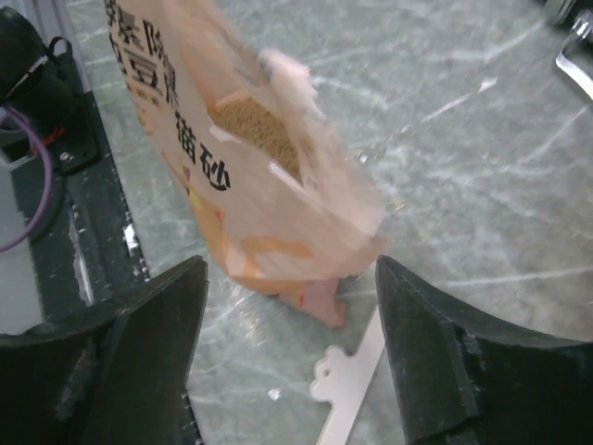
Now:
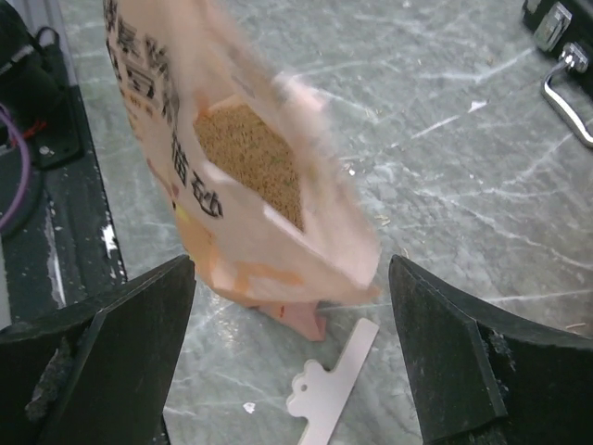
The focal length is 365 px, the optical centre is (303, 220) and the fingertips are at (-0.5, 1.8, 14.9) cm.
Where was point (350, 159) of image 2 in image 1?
[360, 147]
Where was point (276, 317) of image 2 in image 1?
[296, 306]
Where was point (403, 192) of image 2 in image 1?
[416, 176]
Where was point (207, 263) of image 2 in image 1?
[221, 250]
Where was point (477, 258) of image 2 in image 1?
[494, 238]
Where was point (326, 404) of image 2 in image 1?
[349, 388]
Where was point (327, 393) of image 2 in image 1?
[349, 377]
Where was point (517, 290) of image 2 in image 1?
[536, 268]
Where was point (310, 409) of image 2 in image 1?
[334, 393]
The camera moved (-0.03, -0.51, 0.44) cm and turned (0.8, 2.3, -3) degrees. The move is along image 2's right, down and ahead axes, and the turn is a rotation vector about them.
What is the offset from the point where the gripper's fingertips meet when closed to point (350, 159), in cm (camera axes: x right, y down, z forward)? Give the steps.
In image 1: (360, 147)
Lens distortion: small
Corrected for the turn = (360, 147) rotated by (-0.8, -2.3, 3) degrees = (349, 155)
Parallax in y = 155 - 159 = -4 px, too small to triangulate
Depth: about 39.2 cm
Right of the camera = (x - centre x) * depth / focal length = (350 - 303) * 39.2 / 365 = 5.0 cm
Down from the camera = (y - centre y) * depth / focal length = (159 - 220) * 39.2 / 365 = -6.6 cm
From the fingertips = (right, down, depth) - fingertips = (5.0, -6.6, 39.2) - (-0.5, 1.8, 14.9) = (5.5, -8.4, 24.3) cm
If I closed now, would that point be between the fingertips? no
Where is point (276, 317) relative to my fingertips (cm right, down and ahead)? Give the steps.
In image 1: (296, 306)
Lens distortion: small
Corrected for the turn = (296, 306) rotated by (-0.8, -2.3, 3) degrees = (277, 311)
Parallax in y = 311 - 317 = -6 px, too small to triangulate
Depth: about 33.5 cm
Right of the camera = (x - centre x) * depth / focal length = (276 - 303) * 33.5 / 365 = -2.5 cm
Down from the camera = (y - centre y) * depth / focal length = (317 - 220) * 33.5 / 365 = 8.9 cm
From the fingertips = (right, down, depth) - fingertips = (-2.5, 8.9, 33.5) - (-0.5, 1.8, 14.9) = (-2.0, 7.1, 18.6) cm
If I closed now, would that point be between the fingertips? no
